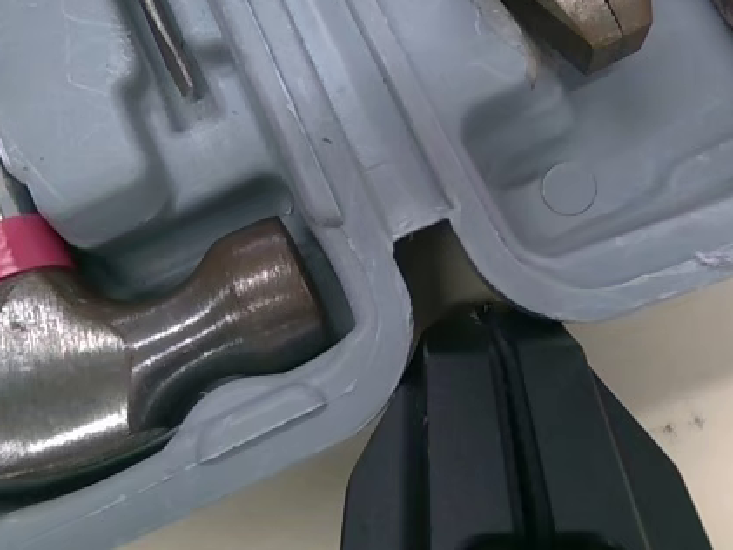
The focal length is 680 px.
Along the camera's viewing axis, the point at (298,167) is 3.5 in out.
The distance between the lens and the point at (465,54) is 3.6 in.
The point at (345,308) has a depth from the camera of 3.6 in.
